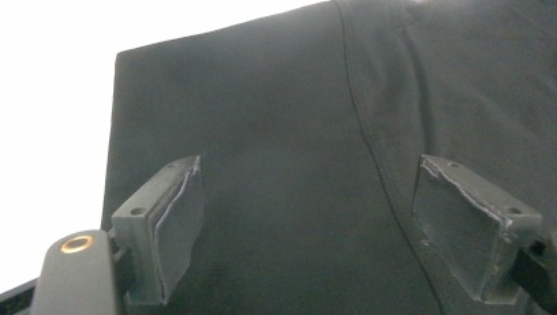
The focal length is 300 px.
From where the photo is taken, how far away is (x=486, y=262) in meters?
0.07

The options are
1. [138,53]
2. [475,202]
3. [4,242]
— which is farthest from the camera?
[138,53]

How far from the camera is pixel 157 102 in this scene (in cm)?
15.3

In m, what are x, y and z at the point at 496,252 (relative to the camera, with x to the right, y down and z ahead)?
(0.047, 0.021, 0.063)

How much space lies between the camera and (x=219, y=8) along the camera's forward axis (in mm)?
190

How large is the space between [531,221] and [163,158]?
0.13 m

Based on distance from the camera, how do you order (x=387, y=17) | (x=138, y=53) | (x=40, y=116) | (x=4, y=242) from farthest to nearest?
1. (x=387, y=17)
2. (x=138, y=53)
3. (x=40, y=116)
4. (x=4, y=242)

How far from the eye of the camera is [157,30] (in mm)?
175

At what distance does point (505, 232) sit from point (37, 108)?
0.19 m

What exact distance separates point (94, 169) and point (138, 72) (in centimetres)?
5.8

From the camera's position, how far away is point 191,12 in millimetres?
186

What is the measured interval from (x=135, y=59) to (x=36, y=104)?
0.05 meters

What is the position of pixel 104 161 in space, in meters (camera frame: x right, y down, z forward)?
(-0.080, 0.002, 0.135)

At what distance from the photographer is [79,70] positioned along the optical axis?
0.513ft

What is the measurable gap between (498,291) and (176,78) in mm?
160

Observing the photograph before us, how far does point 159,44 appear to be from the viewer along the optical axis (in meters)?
0.17

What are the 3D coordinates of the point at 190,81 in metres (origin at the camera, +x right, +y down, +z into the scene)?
(-0.048, -0.042, 0.162)

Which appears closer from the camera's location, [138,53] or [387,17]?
[138,53]

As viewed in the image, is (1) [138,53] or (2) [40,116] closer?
(2) [40,116]

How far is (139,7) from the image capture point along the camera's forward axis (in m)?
0.18

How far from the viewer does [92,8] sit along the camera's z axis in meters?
0.18

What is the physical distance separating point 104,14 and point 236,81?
0.09 meters

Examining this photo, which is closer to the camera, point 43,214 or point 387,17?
point 43,214
